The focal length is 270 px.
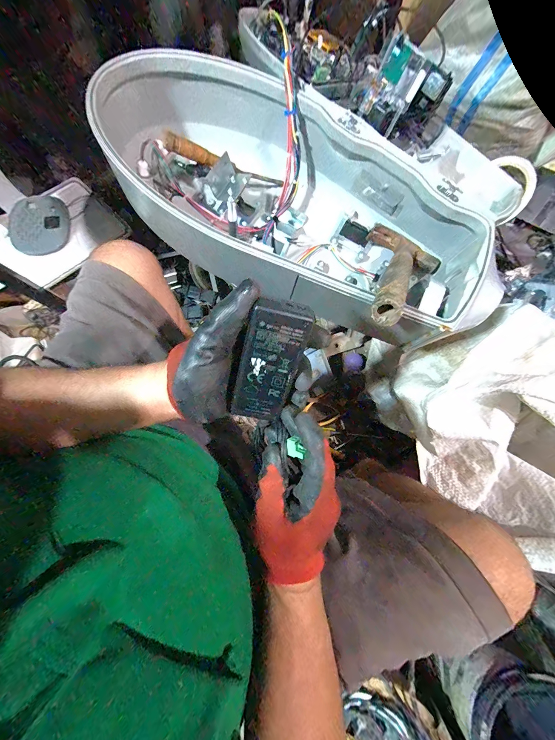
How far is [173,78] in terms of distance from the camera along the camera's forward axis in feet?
1.384

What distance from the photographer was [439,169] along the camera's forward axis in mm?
423

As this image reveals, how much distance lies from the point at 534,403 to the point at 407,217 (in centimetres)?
34.8

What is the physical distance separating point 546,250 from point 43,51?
4.478 ft

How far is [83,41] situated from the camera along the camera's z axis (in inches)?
21.96

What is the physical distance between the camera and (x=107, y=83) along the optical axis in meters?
0.387

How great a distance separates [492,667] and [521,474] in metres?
0.437

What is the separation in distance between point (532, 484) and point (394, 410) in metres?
0.328

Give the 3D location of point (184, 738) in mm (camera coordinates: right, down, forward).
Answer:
(-60, 240, 178)

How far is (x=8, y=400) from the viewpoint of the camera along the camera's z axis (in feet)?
0.789

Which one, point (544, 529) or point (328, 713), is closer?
point (328, 713)

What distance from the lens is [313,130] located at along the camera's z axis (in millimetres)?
451

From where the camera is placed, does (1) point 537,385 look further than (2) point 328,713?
Yes

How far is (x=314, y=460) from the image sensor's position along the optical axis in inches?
9.10

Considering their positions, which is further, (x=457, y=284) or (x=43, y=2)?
(x=43, y=2)

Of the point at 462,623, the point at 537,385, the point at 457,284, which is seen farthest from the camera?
the point at 457,284

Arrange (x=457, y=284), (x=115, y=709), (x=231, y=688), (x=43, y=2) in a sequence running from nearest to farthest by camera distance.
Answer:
1. (x=115, y=709)
2. (x=231, y=688)
3. (x=457, y=284)
4. (x=43, y=2)

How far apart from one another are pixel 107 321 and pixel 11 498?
9.25 inches

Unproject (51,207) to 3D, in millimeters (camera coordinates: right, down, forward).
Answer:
(-620, -445, 750)

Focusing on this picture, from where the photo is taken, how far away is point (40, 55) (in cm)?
52.0

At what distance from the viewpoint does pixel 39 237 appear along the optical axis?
73.4 cm

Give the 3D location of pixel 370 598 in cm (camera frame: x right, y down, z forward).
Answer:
(9.8, 24.2, 29.0)

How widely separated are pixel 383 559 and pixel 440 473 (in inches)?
10.63
